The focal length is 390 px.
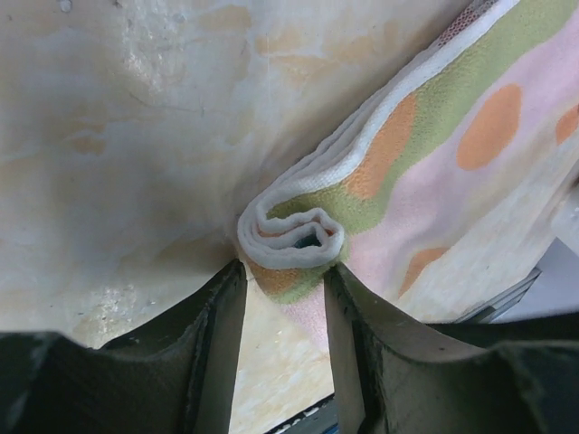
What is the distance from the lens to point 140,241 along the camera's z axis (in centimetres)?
11.5

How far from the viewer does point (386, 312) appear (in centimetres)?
9.2

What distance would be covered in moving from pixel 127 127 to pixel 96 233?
0.031m

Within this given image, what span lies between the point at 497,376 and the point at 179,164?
0.306 ft

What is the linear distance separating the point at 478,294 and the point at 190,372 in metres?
0.492

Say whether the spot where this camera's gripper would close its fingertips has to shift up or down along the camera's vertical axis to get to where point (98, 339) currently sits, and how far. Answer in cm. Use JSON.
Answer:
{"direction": "down", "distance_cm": 2.1}

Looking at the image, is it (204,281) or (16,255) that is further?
(204,281)

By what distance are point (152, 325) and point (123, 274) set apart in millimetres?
40

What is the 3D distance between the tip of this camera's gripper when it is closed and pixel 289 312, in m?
0.047

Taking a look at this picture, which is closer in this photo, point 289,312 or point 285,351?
point 289,312

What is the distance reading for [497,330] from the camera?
0.585 ft

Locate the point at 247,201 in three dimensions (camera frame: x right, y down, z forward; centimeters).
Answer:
(-1.5, -0.5, 13.4)

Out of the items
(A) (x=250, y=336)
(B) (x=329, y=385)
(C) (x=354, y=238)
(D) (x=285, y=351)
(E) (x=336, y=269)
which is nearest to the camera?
(E) (x=336, y=269)

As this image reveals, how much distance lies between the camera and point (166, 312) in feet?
0.301

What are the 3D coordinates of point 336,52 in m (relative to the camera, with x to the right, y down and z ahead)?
(0.015, -0.052, 0.123)

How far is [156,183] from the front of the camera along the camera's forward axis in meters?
0.108

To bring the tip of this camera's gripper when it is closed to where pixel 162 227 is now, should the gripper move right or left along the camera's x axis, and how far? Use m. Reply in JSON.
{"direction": "left", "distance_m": 0.035}

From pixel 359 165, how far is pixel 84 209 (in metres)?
0.087

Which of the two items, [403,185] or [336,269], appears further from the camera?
[403,185]

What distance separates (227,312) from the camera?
0.347 ft

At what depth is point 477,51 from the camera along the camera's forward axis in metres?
0.145

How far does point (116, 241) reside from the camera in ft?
0.359

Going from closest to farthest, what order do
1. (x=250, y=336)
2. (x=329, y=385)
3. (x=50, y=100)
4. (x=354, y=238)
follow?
1. (x=50, y=100)
2. (x=354, y=238)
3. (x=250, y=336)
4. (x=329, y=385)

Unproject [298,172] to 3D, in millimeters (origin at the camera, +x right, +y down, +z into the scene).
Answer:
(3, -15, 134)

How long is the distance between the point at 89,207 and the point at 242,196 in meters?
0.049

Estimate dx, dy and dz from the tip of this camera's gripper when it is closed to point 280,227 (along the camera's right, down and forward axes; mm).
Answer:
(0, -16, -19)

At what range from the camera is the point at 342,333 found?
10.2 centimetres
